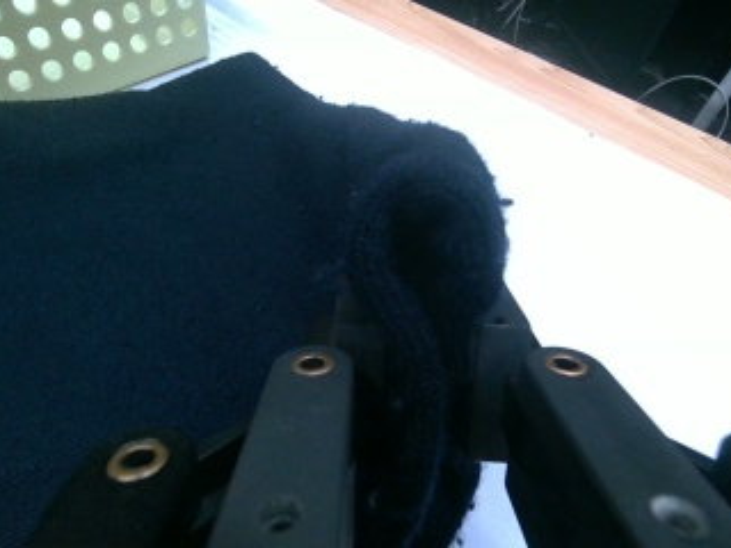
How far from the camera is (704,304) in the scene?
0.210 m

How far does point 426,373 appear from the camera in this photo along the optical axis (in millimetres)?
76

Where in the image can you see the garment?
(97, 300)

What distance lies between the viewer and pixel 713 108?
1.291 meters

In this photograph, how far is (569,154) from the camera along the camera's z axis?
0.270 metres

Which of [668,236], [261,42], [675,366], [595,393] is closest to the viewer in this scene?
[595,393]

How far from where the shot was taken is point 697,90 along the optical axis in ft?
4.459

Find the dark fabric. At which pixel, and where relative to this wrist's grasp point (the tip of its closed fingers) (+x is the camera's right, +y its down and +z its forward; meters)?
(426, 261), offset (0.000, -0.009, -0.031)

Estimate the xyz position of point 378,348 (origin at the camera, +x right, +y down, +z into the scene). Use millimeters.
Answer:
(2, 12, 80)

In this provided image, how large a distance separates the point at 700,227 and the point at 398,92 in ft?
0.576

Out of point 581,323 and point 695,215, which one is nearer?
point 581,323

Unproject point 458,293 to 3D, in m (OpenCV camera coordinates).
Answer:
(0.015, 0.003, 0.080)

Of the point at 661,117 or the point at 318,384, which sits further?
the point at 661,117

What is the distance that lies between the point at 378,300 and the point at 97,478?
4.4 cm

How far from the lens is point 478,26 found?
62.16 inches

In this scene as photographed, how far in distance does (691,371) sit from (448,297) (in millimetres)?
158

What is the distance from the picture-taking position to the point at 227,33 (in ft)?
1.035

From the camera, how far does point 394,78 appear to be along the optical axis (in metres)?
0.302

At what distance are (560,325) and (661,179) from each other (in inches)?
4.98
